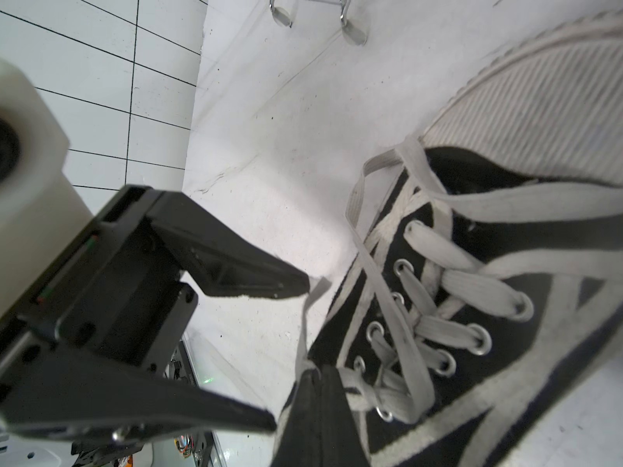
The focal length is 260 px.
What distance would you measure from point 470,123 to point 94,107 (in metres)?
0.598

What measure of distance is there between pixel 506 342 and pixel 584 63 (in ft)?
0.254

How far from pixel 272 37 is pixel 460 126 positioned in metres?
0.271

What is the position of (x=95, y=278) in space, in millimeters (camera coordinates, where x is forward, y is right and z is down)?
(101, -81, 16)

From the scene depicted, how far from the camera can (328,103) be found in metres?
0.212

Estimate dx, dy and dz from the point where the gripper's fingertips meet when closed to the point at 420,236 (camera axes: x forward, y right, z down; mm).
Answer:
(3, 38, -50)

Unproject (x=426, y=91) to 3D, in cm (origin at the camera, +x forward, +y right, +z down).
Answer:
(14.6, 6.6, -7.5)

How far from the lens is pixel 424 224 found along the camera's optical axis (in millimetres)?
101

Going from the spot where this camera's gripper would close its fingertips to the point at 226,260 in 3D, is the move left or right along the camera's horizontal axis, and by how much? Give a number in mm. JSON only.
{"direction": "left", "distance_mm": 42}

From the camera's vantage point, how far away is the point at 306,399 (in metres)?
0.077

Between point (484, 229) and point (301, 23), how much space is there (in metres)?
0.252

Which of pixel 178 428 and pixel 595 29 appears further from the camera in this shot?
pixel 178 428

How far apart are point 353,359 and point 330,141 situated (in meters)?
0.155

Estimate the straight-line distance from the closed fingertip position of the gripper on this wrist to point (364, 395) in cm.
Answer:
1.7

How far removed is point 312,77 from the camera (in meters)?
0.230

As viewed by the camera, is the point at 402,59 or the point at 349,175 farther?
the point at 349,175

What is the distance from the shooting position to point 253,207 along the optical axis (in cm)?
30.6

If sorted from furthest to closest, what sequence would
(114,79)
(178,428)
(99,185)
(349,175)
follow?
(99,185) → (114,79) → (349,175) → (178,428)

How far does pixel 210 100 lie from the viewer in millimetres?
445

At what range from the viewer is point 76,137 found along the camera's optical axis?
471 millimetres

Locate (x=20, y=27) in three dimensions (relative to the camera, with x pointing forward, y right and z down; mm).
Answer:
(390, -420, -277)

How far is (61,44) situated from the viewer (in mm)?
419

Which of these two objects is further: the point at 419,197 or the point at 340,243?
the point at 340,243

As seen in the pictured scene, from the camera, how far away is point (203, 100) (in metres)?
0.473

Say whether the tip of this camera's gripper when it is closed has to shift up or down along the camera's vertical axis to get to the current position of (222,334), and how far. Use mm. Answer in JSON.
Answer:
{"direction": "down", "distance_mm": 77}

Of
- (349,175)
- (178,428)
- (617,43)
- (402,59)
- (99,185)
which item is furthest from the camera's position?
(99,185)

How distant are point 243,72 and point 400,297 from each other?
34.8cm
